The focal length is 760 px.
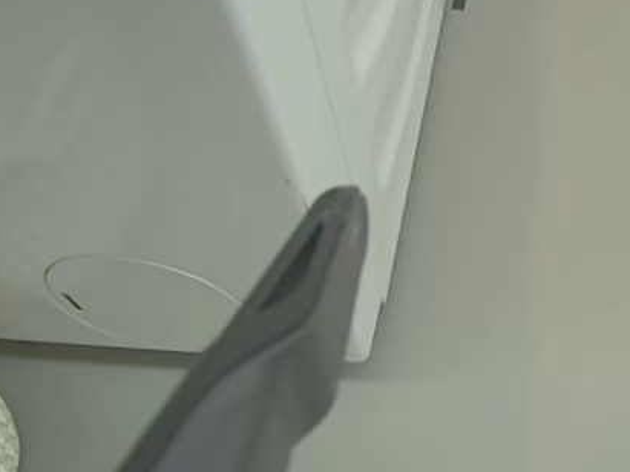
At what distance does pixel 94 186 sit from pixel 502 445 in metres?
0.272

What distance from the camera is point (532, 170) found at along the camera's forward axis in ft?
1.910

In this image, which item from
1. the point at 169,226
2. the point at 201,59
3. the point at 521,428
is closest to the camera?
the point at 201,59

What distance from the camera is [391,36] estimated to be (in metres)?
0.485

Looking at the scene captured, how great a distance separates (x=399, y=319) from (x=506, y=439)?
11.4 centimetres

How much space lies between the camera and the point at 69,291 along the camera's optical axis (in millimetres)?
452

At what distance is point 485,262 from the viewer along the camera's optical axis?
0.536 meters

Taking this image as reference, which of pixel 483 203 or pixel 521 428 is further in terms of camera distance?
pixel 483 203

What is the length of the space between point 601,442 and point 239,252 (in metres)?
0.244

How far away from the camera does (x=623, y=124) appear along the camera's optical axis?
1.950 feet

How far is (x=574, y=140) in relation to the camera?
1.951 ft

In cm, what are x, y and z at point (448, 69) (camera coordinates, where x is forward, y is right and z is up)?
(68.2, 12.0, 15.6)

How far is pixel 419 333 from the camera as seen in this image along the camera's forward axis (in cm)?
51.1

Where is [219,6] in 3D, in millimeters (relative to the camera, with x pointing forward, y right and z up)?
(261, -32, 78)

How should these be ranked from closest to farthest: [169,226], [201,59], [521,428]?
[201,59] < [169,226] < [521,428]

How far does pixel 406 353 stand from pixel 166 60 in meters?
0.283

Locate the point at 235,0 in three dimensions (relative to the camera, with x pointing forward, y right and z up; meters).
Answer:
(0.260, -0.027, 0.080)

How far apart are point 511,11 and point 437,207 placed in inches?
10.52

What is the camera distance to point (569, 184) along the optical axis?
56.6 cm

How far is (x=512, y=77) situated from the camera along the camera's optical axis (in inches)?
25.97

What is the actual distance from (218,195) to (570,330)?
266 mm

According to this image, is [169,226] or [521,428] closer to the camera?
[169,226]
